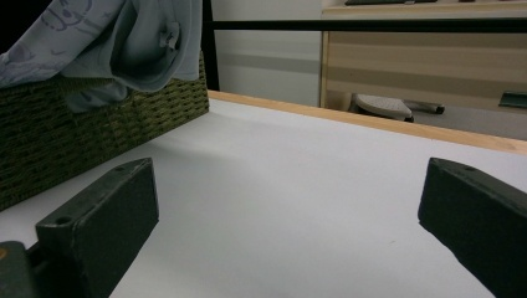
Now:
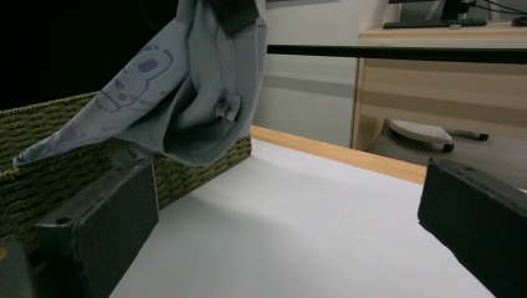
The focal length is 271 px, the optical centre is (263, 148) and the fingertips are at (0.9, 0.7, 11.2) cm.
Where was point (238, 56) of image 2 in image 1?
out of view
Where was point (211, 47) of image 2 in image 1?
out of view
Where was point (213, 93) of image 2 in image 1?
[152, 17]
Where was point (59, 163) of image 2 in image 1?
[10, 97]
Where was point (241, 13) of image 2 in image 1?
out of view
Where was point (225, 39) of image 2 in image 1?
out of view
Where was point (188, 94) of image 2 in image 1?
[130, 20]
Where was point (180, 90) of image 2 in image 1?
[122, 14]
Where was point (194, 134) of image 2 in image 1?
[141, 66]
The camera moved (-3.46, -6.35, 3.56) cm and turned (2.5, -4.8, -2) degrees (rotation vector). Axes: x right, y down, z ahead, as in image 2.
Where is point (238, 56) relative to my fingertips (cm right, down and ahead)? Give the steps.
Same point in image 1: out of view, so can't triangulate
Estimated depth ≈ 19.4 cm
Right of the camera = (x - centre x) · depth / focal length = (238 - 263) · 19.4 / 271 = -1.8 cm
Down from the camera = (y - centre y) · depth / focal length = (56 - 148) · 19.4 / 271 = -6.6 cm
Offset = (right, down, depth) - fingertips = (-1.8, -6.6, 19.4) - (0.9, 0.7, 11.2) = (-2.7, -7.3, 8.2) cm
Between the fingers? no
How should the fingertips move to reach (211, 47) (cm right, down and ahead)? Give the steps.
Same point in image 1: out of view, so can't triangulate
Estimated depth ≈ 18.9 cm
Right of the camera = (x - centre x) · depth / focal length = (211 - 263) · 18.9 / 271 = -3.6 cm
Down from the camera = (y - centre y) · depth / focal length = (47 - 148) · 18.9 / 271 = -7.0 cm
Offset = (right, down, depth) - fingertips = (-3.6, -7.0, 18.9) - (0.9, 0.7, 11.2) = (-4.5, -7.7, 7.7) cm
Between the fingers? no
